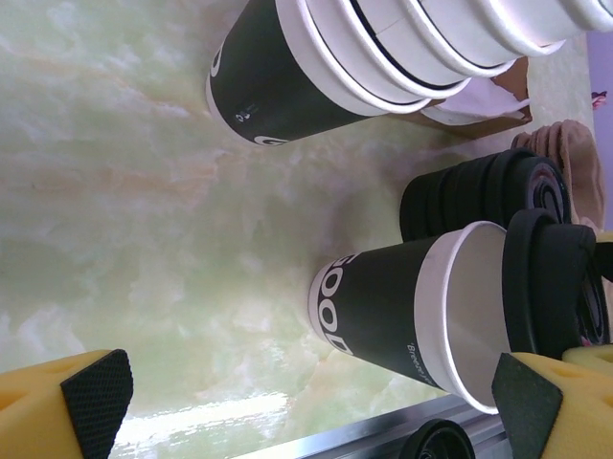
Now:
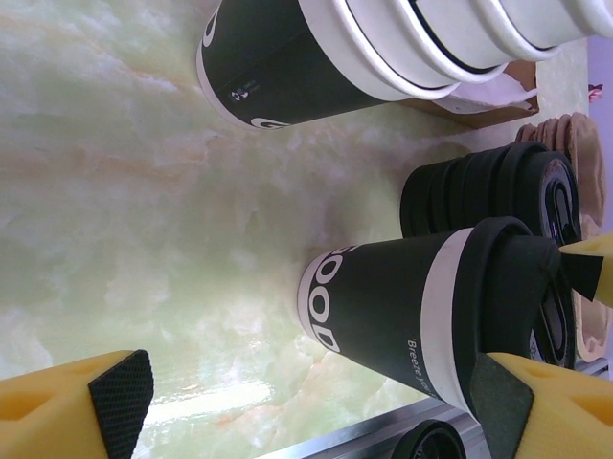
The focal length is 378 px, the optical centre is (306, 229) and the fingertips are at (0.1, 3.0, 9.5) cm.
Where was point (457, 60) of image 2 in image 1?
[418, 80]
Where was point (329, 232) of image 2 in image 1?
[331, 239]
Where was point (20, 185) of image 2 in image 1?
[58, 199]
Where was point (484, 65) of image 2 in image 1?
[444, 82]
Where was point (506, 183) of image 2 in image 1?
[494, 188]
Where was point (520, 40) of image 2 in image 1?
[462, 62]
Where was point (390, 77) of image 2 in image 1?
[364, 97]
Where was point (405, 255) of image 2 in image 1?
[401, 261]
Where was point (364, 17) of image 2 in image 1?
[337, 49]
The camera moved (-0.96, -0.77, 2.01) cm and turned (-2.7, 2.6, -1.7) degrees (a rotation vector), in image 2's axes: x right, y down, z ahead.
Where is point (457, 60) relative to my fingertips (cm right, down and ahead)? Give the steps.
Same point in image 1: (418, 80)
Lens distortion: small
Without the rotation = (418, 80) rotated by (2.7, -2.6, 1.7) degrees = (406, 64)
Disparity in x = 406 − 457 = -51 px
Pixels from centre = 406 − 306 = 100 px
Depth = (focal length × move right − pixels from centre × move ahead) ÷ disparity = (378 × (-0.96) − 100 × 2.01) ÷ (-51) = (-362.88 − 201) ÷ (-51) = -563.88 ÷ (-51) = 11.1 cm
Right of the camera = (x − centre x) × depth ÷ focal length = (457 − 306) × 11.1 ÷ 378 = 4.4 cm
Down from the camera = (y − centre y) × depth ÷ focal length = (60 − 229) × 11.1 ÷ 378 = -5.0 cm
Offset = (right, down, depth) − fingertips = (4.4, -5.0, 11.1) − (0.1, 3.0, 9.5) = (4.3, -8.0, 1.6) cm
Between the fingers? no
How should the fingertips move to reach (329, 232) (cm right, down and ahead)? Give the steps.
Same point in image 1: (331, 239)
Lens distortion: small
Without the rotation = (331, 239) rotated by (2.7, -2.6, 1.7) degrees = (314, 222)
Disparity in x = 314 − 329 = -15 px
Pixels from centre = 314 − 306 = 8 px
Depth = (focal length × move right − pixels from centre × move ahead) ÷ disparity = (378 × (-0.96) − 8 × 2.01) ÷ (-15) = (-362.88 − 16.08) ÷ (-15) = -378.96 ÷ (-15) = 25.3 cm
Right of the camera = (x − centre x) × depth ÷ focal length = (329 − 306) × 25.3 ÷ 378 = 1.5 cm
Down from the camera = (y − centre y) × depth ÷ focal length = (232 − 229) × 25.3 ÷ 378 = 0.2 cm
Offset = (right, down, depth) − fingertips = (1.5, 0.2, 25.3) − (0.1, 3.0, 9.5) = (1.4, -2.8, 15.8) cm
Between the fingers? no
